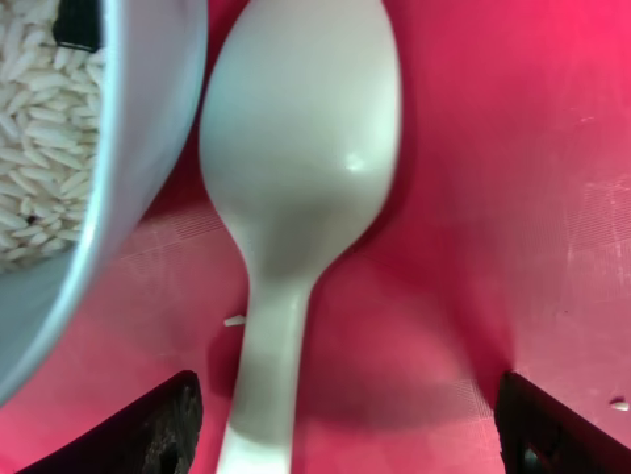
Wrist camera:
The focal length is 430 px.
With respect to the gripper tips, the lateral displacement of the bowl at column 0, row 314 is six centimetres to the left.
I can touch the white spoon with my fingertips by moving one centimetre to the left, six centimetres up and one centimetre forward.
The scene depth at the bowl is seven centimetres.
Seen from the hand camera, aiming at the bowl calls for a shift up.
